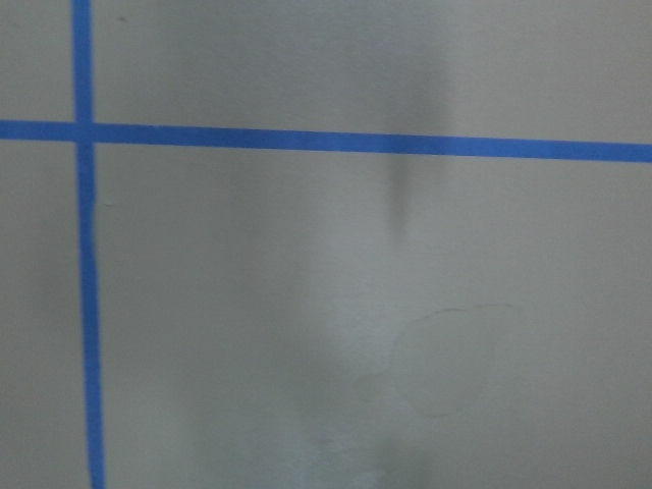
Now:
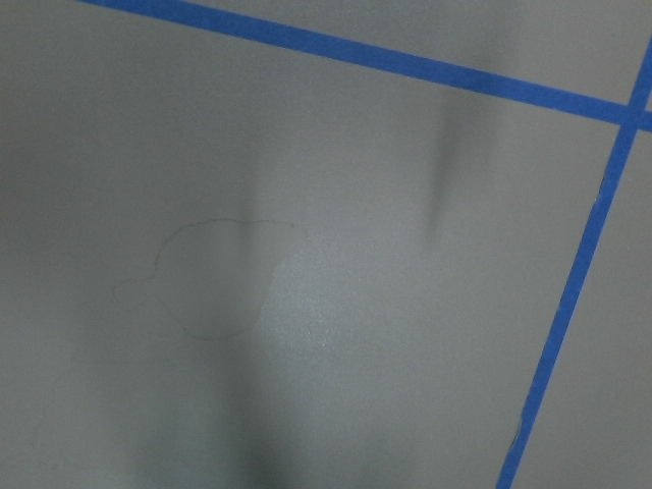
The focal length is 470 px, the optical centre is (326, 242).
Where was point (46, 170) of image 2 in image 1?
[292, 292]
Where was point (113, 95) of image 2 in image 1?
[345, 220]
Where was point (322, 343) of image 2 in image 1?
[542, 405]
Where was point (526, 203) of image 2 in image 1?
out of view
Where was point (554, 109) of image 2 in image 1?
out of view
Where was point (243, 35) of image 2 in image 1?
[452, 151]
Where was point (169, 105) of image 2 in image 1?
[393, 221]
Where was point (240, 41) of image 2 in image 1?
[449, 157]
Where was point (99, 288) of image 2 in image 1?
[342, 385]
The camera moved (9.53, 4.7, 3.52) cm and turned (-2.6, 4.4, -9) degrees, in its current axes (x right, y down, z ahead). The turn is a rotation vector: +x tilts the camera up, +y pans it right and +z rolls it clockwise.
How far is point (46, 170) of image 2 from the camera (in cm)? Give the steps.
Same point in image 1: (292, 292)
Lens distortion: small
Corrected for the turn = (292, 292) rotated by (2.6, -4.4, 9) degrees = (250, 262)
Disparity in x = 250 - 46 = 204 px
Pixels from centre = 250 - 326 = -76 px
Depth = (focal length * move right - pixels from centre * move ahead) / disparity = (470 * 9.53 - (-76) * 3.52) / 204 = (4479.1 - (-267.52)) / 204 = 4746.62 / 204 = 23.3 cm
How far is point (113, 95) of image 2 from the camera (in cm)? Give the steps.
Same point in image 1: (345, 220)
Lens distortion: small
Corrected for the turn = (345, 220) rotated by (2.6, -4.4, 9) degrees = (314, 199)
Disparity in x = 314 - 113 = 201 px
Pixels from centre = 314 - 326 = -12 px
Depth = (focal length * move right - pixels from centre * move ahead) / disparity = (470 * 9.53 - (-12) * 3.52) / 201 = (4479.1 - (-42.24)) / 201 = 4521.34 / 201 = 22.5 cm
